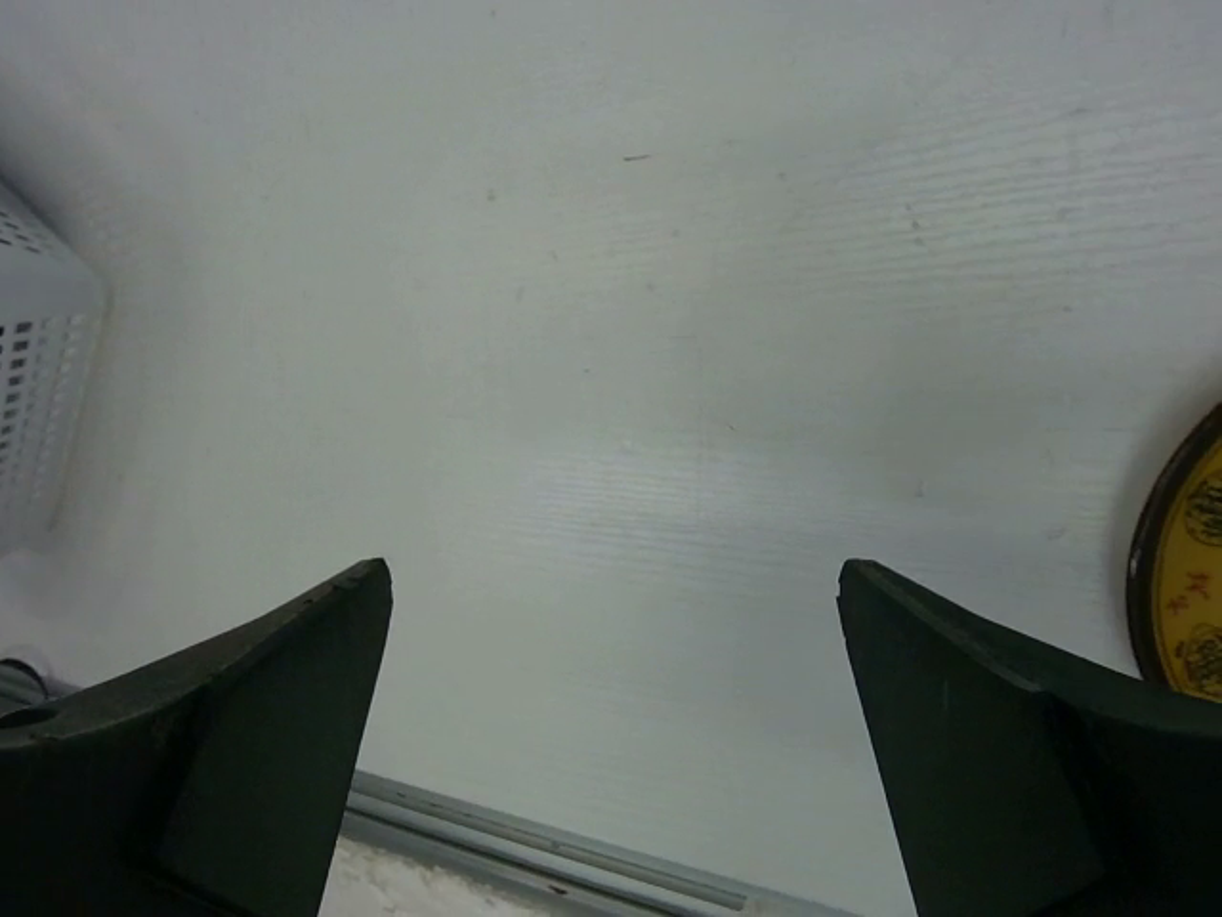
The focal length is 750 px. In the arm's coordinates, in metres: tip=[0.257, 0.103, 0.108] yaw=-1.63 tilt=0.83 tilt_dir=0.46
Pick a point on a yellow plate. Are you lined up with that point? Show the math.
Yellow plate: pixel (1173, 597)
Going straight down, the gripper lands at: (784, 484)
Gap right in the picture ~ 0.110 m
Gap up in the picture ~ -0.023 m
Picture right, in the arm's axes = (cos(yaw), sin(yaw)) = (cos(-1.63), sin(-1.63)) = (-0.059, -0.998)
Picture up, in the arm's axes = (-sin(yaw), cos(yaw)) = (0.998, -0.059)
Move = gap right * picture right + gap up * picture up = 0.110 * (-0.059, -0.998) + (-0.023) * (0.998, -0.059) = (-0.029, -0.108) m
Target = tip + move = (0.257, 0.103) + (-0.029, -0.108) = (0.228, -0.005) m
Length of the move = sqrt((-0.029)**2 + (-0.108)**2) = 0.112 m
Lined up (within 0.02 m)? 0.112 >= 0.02, so no
